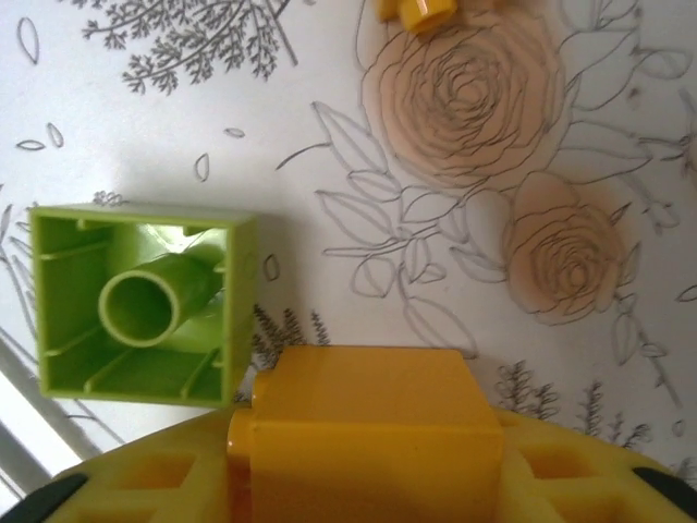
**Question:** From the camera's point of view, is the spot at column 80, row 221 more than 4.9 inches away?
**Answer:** No

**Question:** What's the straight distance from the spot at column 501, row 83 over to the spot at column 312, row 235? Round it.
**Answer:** 2 inches

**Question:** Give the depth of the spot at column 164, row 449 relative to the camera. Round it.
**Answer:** 3 inches

